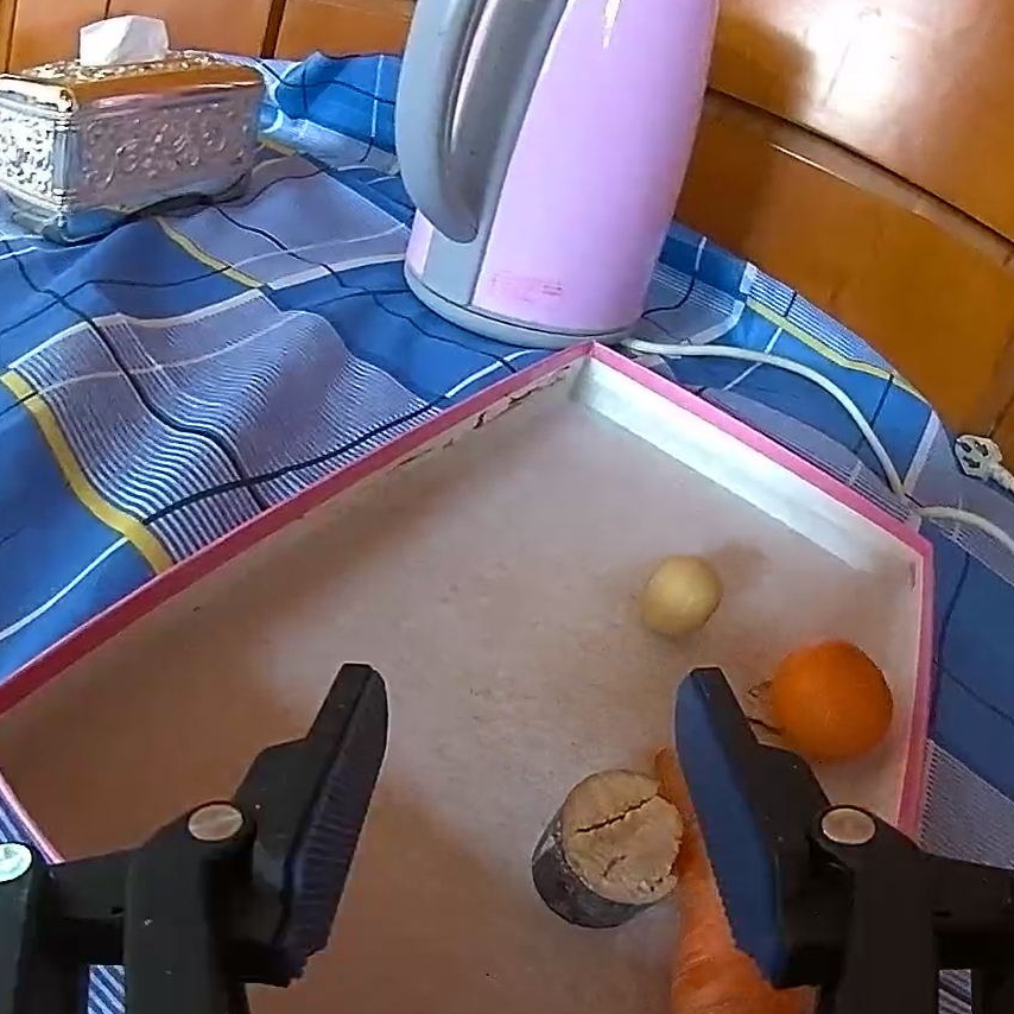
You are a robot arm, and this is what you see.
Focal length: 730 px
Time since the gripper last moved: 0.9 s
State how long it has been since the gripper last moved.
0.9 s
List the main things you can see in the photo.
kettle, tissue box, tray, small pale yellow ball-shaped item, round orange item, carrot, dark-sided cylindrical chunk, white cord, gripper jaws
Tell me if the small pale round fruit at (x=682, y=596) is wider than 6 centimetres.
no
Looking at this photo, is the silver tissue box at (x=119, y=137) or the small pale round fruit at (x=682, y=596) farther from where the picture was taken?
the silver tissue box
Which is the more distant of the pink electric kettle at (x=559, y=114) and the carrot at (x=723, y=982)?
the pink electric kettle
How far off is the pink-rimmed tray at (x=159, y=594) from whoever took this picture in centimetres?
around 15.5 centimetres
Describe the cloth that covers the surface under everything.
blue plaid cloth with white and yellow lines
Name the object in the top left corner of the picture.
a silver tissue box
